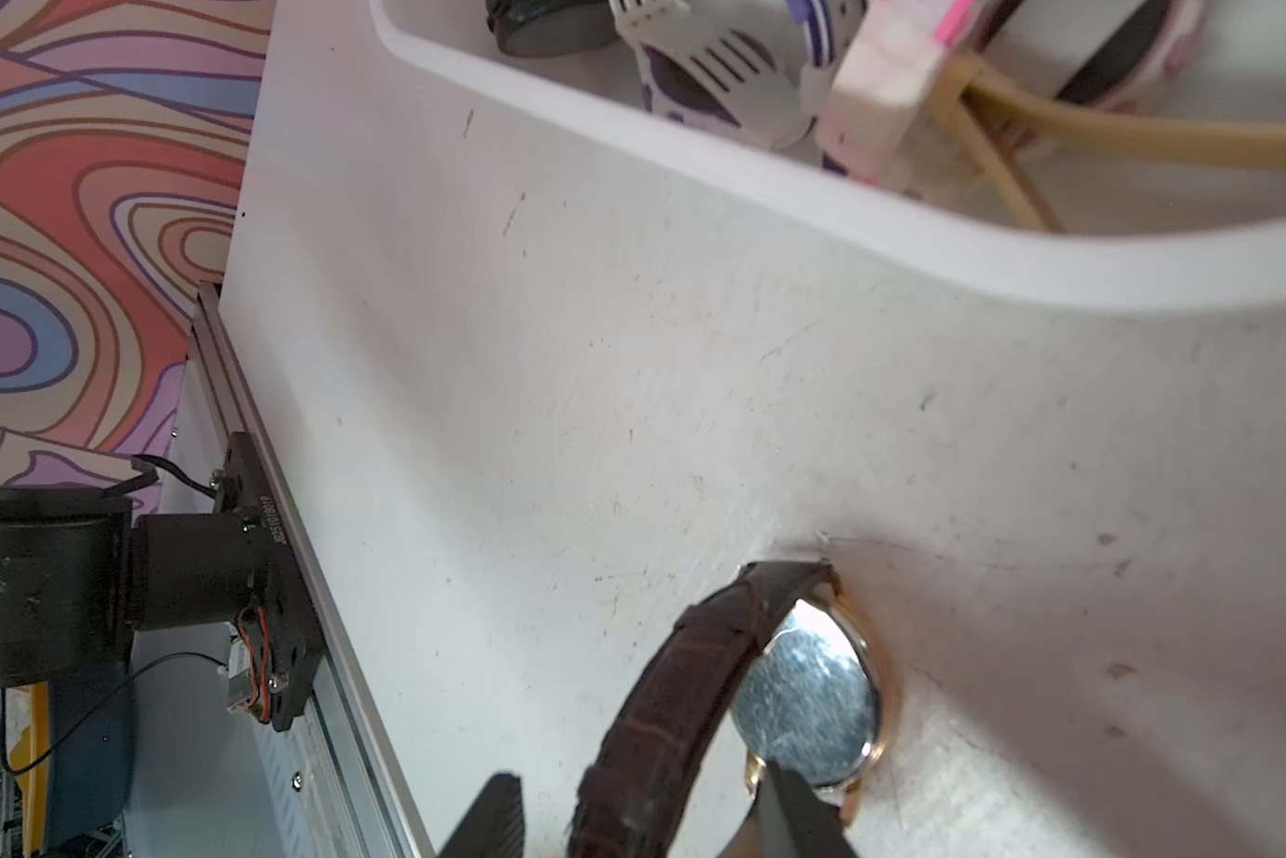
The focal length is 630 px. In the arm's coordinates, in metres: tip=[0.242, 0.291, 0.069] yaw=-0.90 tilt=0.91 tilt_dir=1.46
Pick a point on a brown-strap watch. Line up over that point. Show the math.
Brown-strap watch: pixel (812, 703)
Going straight down, the gripper lands at: (656, 805)
Gap right in the image ~ 0.000 m
Gap up in the image ~ 0.005 m
Image right, in the arm's axes = (cos(yaw), sin(yaw)) = (cos(-0.90), sin(-0.90)) = (0.622, -0.783)
Image up, in the arm's axes = (-sin(yaw), cos(yaw)) = (0.783, 0.622)
Move = gap right * image right + gap up * image up = 0.000 * (0.622, -0.783) + 0.005 * (0.783, 0.622) = (0.004, 0.003) m
New position = tip + move = (0.242, 0.291) + (0.004, 0.003) = (0.246, 0.294) m
Length of the move = sqrt(0.004**2 + 0.003**2) = 0.005 m
Lined up to begin with (within 0.02 m)? 0.005 < 0.02, so yes
